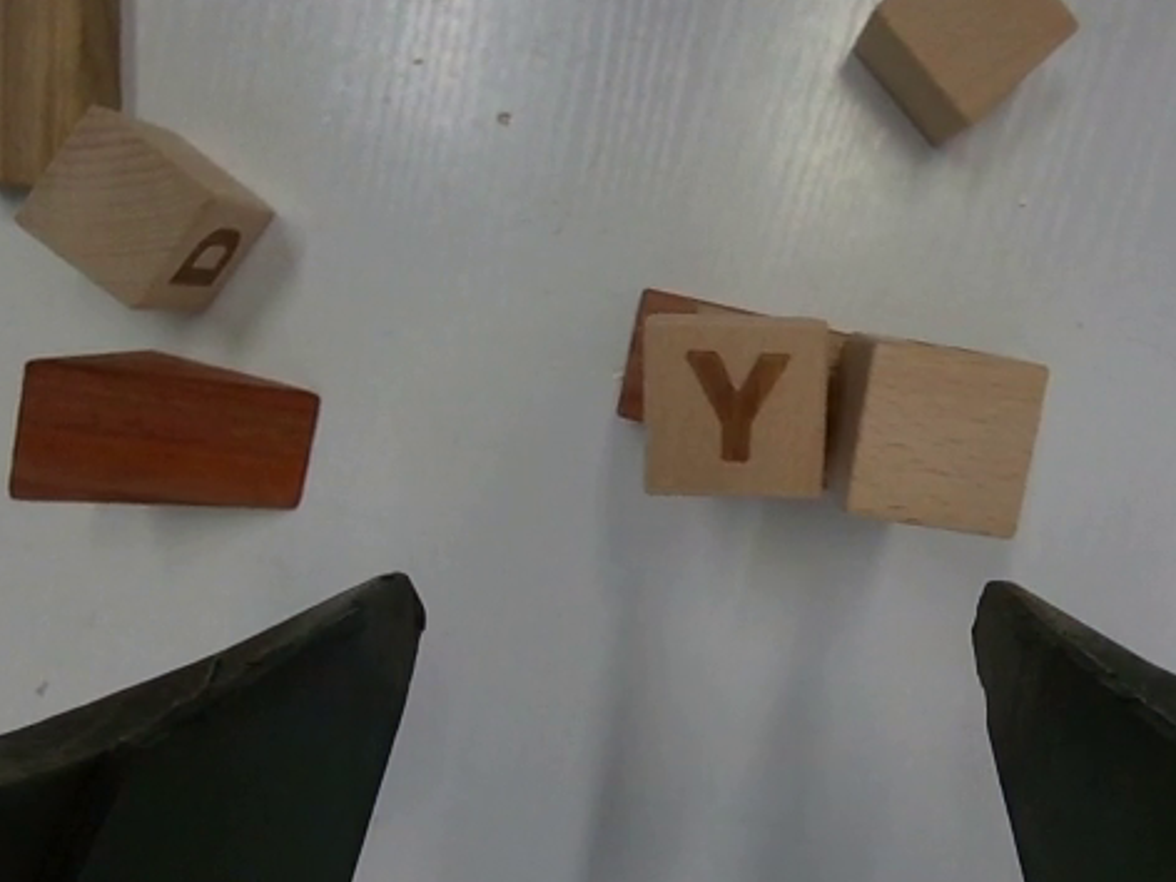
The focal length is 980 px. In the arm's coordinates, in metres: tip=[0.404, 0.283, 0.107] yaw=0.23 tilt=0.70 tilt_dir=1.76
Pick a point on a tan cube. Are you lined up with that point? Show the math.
Tan cube: at (128, 200)
Spot straight below the gripper: (696, 491)
Error right in the picture: about -0.115 m
Error up in the picture: about 0.066 m
Picture right, in the arm's axes = (cos(yaw), sin(yaw)) = (cos(0.23), sin(0.23)) = (0.974, 0.228)
Picture up, in the arm's axes = (-sin(yaw), cos(yaw)) = (-0.228, 0.974)
Move = error right * picture right + error up * picture up = -0.115 * (0.974, 0.228) + 0.066 * (-0.228, 0.974) = (-0.127, 0.038) m
Target = tip + move = (0.404, 0.283) + (-0.127, 0.038) = (0.277, 0.321) m
Length of the move = sqrt((-0.127)^2 + 0.038^2) = 0.133 m
Lined up (within 0.02 m)? 0.133 >= 0.02, so no
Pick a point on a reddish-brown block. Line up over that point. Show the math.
Reddish-brown block: at (118, 424)
Spot straight below the gripper: (696, 491)
Error right in the picture: about -0.122 m
Error up in the picture: about 0.020 m
Picture right, in the arm's axes = (cos(yaw), sin(yaw)) = (cos(0.23), sin(0.23)) = (0.974, 0.228)
Picture up, in the arm's axes = (-sin(yaw), cos(yaw)) = (-0.228, 0.974)
Move = error right * picture right + error up * picture up = -0.122 * (0.974, 0.228) + 0.020 * (-0.228, 0.974) = (-0.123, -0.008) m
Target = tip + move = (0.404, 0.283) + (-0.123, -0.008) = (0.281, 0.275) m
Length of the move = sqrt((-0.123)^2 + (-0.008)^2) = 0.123 m
Lined up before moving (within 0.02 m)? 0.123 >= 0.02, so no
